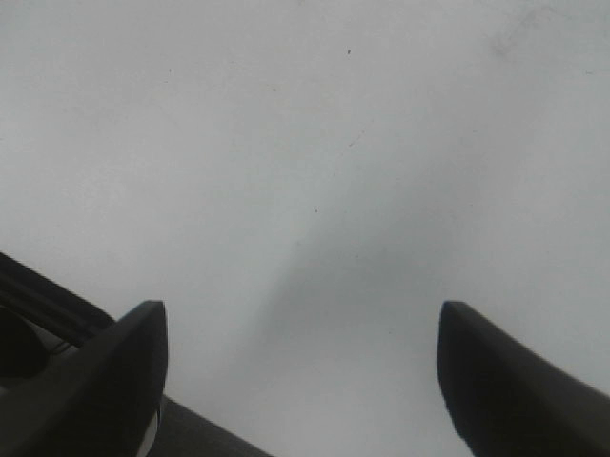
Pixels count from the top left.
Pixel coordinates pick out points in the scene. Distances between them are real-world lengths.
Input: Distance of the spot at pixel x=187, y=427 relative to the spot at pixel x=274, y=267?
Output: 107 mm
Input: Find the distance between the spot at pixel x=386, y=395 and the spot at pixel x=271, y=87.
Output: 206 mm
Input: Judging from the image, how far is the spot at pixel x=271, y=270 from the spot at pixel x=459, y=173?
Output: 140 mm
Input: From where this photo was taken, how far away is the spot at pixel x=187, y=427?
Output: 285 mm
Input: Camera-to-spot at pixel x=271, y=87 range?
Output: 301 mm
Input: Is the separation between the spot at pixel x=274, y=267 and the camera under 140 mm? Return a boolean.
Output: false
